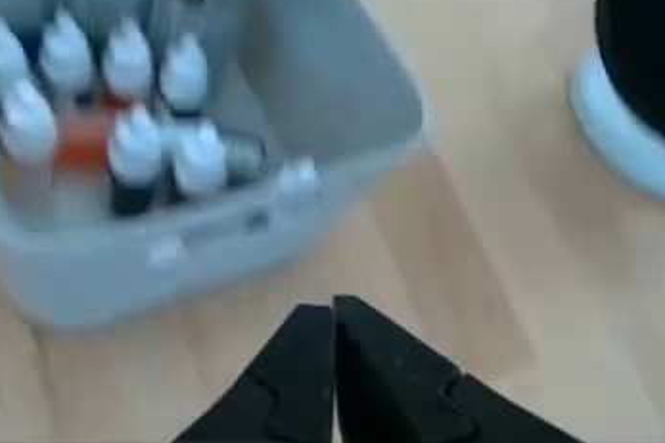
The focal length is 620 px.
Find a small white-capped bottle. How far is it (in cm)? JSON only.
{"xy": [135, 144], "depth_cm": 21.9}
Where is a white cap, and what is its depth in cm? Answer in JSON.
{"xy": [129, 56], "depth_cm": 24.2}
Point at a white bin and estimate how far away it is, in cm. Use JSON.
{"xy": [321, 91], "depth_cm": 25.2}
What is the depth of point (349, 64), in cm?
23.2
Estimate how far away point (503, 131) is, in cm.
33.5
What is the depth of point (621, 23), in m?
0.296
